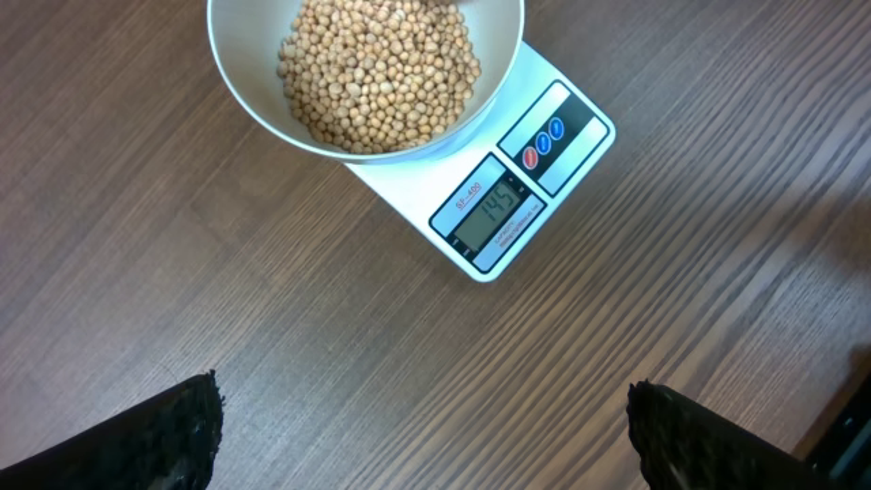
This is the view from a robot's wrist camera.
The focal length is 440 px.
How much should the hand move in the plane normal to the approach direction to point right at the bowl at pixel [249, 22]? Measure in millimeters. left by 108mm, up by 77mm
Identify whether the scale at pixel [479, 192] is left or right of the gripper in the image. right
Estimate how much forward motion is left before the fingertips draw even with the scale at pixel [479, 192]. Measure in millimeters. 220mm
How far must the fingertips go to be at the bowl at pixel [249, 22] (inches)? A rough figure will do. 10in
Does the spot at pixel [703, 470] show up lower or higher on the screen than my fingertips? lower
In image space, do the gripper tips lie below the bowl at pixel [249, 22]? yes
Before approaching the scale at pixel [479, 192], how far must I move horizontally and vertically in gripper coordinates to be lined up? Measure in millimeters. right by 30mm, down by 29mm
